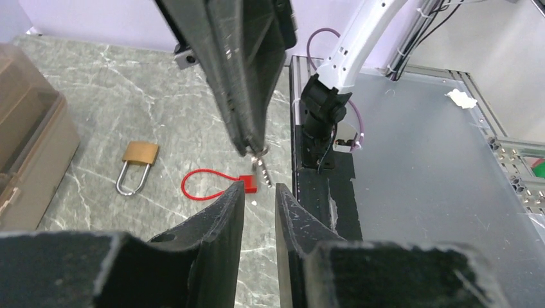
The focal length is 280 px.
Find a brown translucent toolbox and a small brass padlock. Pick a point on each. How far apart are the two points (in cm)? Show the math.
Brown translucent toolbox: pixel (38, 135), depth ≈ 40.8 cm
Small brass padlock: pixel (142, 151), depth ≈ 53.3 cm
Difference across the image ≈ 10.0 cm
Depth difference = 53.3 - 40.8 = 12.5 cm
Total distance = √(difference across the image² + depth difference²) = √(10.0² + 12.5²) = 16.0 cm
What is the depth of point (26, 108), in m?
0.400
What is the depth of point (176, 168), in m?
0.538
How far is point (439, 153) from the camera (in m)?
0.658
